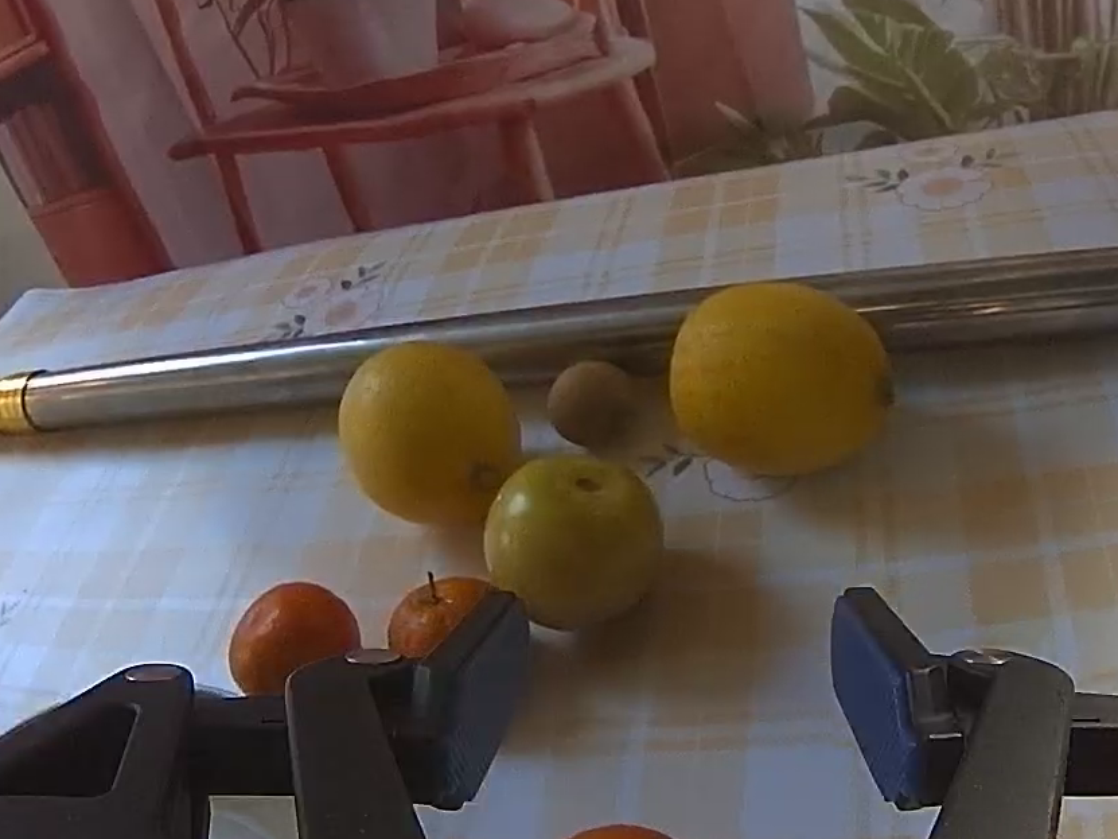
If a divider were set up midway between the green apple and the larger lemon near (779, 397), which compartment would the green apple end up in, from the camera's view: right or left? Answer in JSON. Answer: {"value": "left"}
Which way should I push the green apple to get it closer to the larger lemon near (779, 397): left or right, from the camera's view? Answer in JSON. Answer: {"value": "right"}
